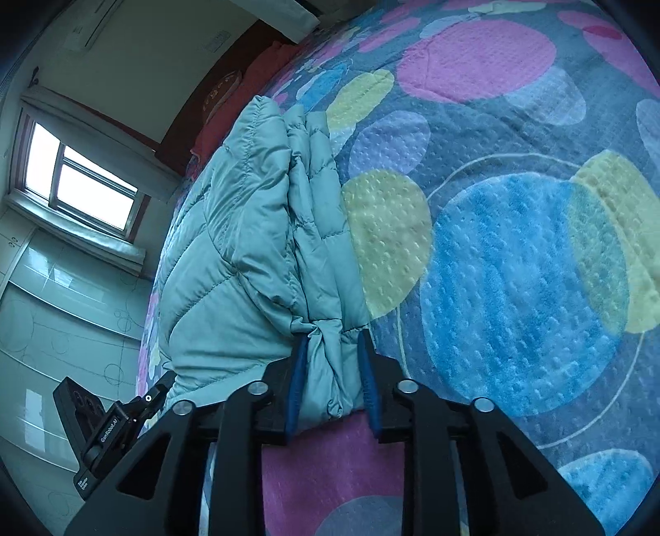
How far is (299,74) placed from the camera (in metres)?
0.50

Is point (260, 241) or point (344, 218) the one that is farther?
point (344, 218)

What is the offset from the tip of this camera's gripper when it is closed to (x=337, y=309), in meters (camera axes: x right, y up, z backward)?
(0.001, 0.020, 0.003)

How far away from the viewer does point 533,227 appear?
82mm

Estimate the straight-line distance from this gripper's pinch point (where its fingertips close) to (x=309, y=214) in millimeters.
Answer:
75

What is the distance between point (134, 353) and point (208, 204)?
2440 mm

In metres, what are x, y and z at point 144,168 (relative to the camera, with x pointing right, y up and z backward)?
(-1.386, 0.788, -1.345)

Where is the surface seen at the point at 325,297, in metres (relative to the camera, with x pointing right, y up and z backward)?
(-0.004, -0.010, -0.127)

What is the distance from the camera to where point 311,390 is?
0.10m

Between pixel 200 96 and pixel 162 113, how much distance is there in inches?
14.36

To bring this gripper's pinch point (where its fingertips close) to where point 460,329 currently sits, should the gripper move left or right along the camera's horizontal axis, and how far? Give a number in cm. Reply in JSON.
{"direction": "right", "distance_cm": 5.2}

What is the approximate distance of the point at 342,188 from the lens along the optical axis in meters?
0.18

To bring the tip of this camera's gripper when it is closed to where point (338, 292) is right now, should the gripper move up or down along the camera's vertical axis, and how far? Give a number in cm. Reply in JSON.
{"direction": "up", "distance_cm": 2.8}

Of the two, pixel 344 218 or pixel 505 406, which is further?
pixel 344 218

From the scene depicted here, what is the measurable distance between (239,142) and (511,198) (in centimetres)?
16.7

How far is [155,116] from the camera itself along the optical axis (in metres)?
1.26

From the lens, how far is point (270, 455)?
5.52 inches

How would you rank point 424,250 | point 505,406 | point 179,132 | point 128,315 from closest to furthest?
point 505,406, point 424,250, point 179,132, point 128,315

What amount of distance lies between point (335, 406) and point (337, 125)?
246 mm

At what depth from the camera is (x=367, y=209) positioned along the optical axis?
6.19 inches

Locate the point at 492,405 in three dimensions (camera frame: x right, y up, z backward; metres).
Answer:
(0.050, -0.041, -0.061)

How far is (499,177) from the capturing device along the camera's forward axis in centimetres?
9.8

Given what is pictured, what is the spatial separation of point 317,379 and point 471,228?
0.328ft

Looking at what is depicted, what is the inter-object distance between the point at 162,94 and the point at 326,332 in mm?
2116

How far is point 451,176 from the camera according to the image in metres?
0.12

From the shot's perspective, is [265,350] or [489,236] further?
[265,350]

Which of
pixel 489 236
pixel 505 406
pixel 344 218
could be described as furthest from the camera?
pixel 344 218
